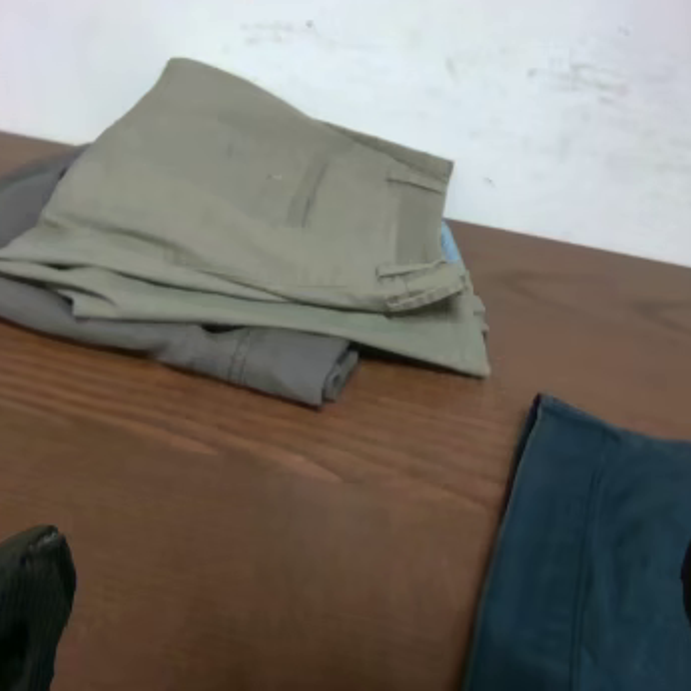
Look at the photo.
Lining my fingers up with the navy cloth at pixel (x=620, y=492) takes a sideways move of 5 inches to the right.
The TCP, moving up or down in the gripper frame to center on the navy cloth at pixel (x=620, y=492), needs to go 6 inches down.
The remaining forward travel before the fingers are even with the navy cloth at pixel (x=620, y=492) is 8 inches.
